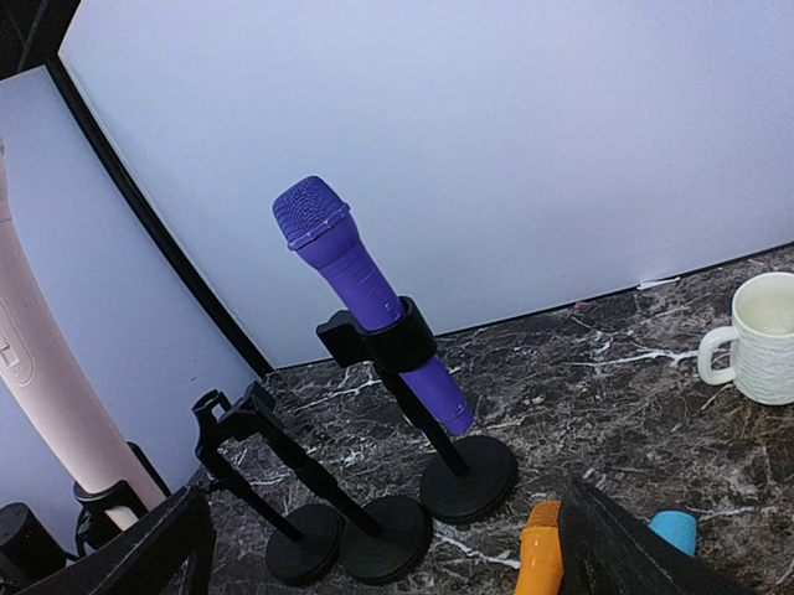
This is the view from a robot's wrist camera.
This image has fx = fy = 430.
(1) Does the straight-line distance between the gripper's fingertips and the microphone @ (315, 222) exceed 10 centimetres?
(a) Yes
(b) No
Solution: a
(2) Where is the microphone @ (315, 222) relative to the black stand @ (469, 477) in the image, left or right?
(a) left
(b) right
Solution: a
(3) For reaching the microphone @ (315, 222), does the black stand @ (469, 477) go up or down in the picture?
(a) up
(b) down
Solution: a
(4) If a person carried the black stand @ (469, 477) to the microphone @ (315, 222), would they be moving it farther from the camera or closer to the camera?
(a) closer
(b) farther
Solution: a
